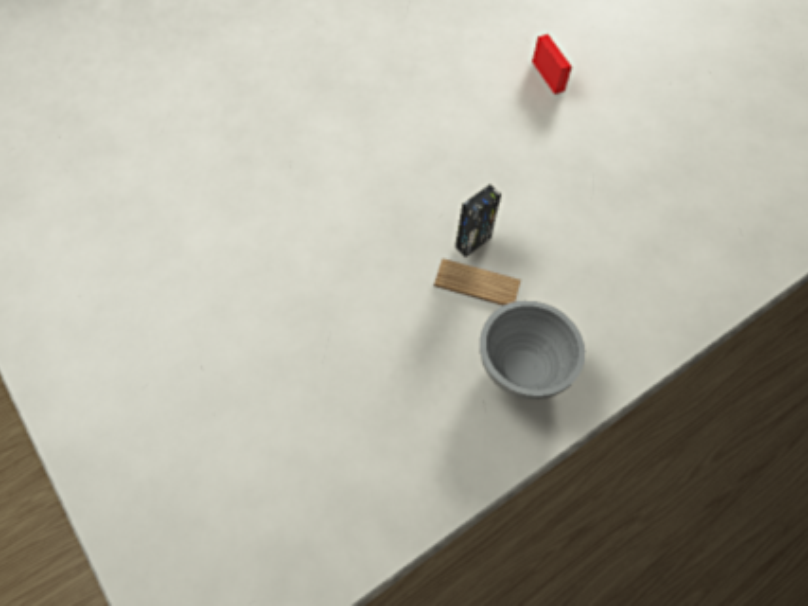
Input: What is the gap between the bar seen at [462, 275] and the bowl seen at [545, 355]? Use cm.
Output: 2.7
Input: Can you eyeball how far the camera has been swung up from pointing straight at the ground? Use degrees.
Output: 29
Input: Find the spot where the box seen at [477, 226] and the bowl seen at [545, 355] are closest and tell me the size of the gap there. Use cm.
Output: 7.7
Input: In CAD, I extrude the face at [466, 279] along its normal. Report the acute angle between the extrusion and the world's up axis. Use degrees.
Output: 0
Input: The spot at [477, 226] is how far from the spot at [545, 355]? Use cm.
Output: 12.5
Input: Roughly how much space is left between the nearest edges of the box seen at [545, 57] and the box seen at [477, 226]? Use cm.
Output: 19.3
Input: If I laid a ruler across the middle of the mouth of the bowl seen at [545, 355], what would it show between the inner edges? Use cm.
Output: 7.4
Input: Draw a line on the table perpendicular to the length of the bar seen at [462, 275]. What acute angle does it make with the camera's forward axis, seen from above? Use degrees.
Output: 17
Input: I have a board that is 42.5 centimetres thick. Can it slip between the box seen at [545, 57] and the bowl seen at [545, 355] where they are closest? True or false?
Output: false
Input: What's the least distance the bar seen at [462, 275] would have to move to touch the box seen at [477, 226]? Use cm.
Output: 0.9
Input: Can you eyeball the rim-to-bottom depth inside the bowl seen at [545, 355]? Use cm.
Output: 4.1
